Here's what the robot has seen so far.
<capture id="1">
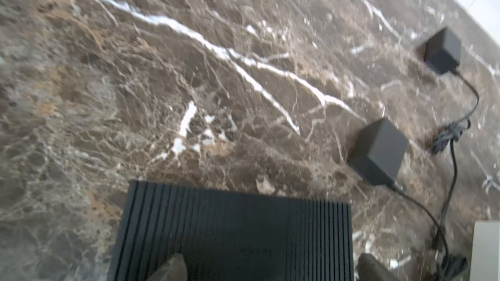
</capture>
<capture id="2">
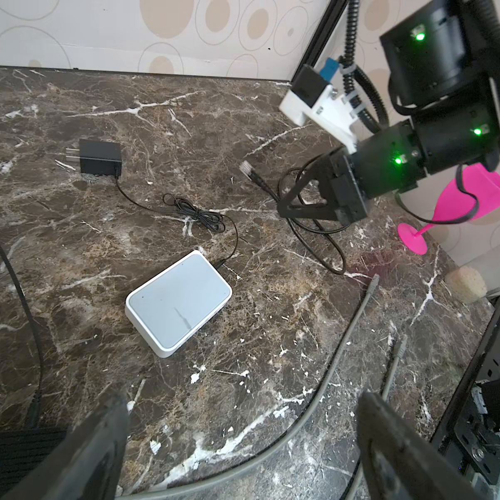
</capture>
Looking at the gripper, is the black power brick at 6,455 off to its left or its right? left
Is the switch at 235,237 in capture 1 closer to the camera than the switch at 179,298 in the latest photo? yes
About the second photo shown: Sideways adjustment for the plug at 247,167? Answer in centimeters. right 1.4 centimetres
